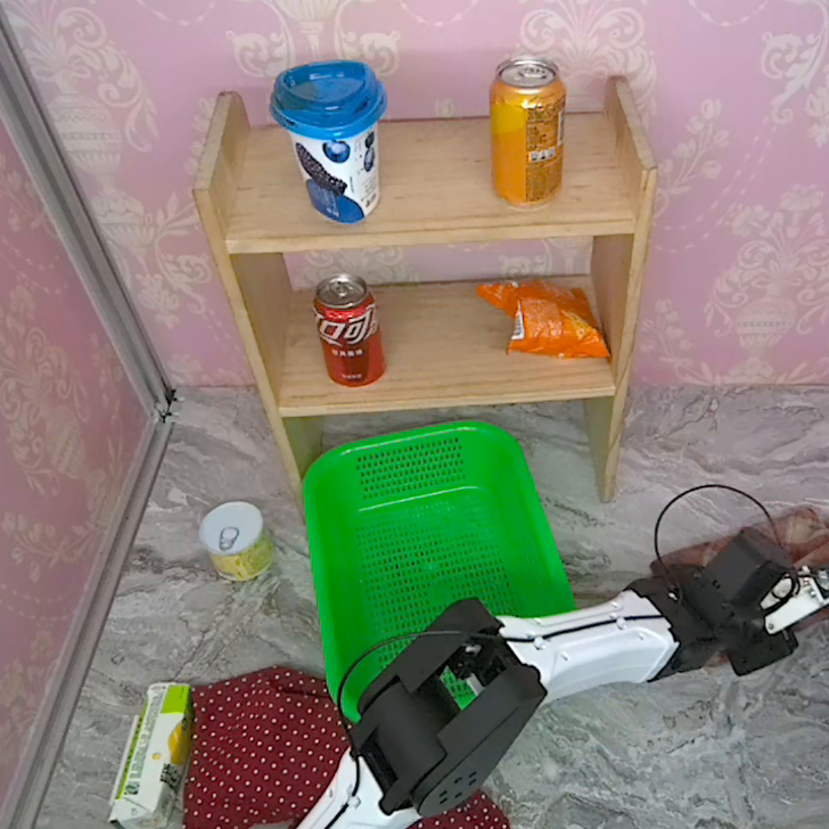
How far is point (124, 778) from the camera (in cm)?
83.8
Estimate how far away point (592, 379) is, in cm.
94.3
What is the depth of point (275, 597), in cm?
102.1
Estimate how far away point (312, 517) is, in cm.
97.9
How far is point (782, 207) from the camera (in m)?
1.029
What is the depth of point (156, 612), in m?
1.008
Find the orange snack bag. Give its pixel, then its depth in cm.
(549, 319), 91.9 cm
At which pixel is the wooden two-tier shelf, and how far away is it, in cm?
(384, 267), 109.8 cm
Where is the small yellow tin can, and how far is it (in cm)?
(237, 540), 100.3 cm
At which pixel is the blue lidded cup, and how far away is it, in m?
(330, 112), 0.690 m
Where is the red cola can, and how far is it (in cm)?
(346, 310), 85.9 cm
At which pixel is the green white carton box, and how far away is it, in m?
(150, 771), 0.842 m
